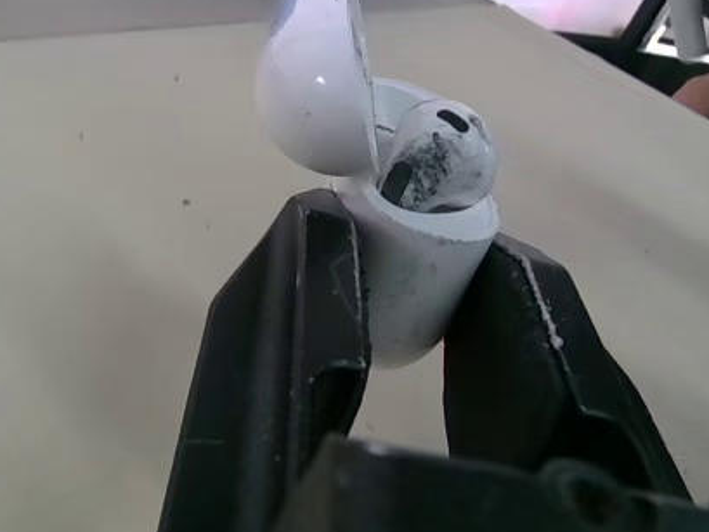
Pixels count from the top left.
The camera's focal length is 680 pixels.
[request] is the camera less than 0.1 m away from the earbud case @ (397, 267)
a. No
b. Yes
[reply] b
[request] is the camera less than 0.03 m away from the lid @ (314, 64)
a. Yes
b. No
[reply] b
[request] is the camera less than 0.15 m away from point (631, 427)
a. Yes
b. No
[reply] a
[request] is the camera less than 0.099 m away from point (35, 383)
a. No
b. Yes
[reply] a
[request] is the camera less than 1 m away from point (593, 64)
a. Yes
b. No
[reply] a
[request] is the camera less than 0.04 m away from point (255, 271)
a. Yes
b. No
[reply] b
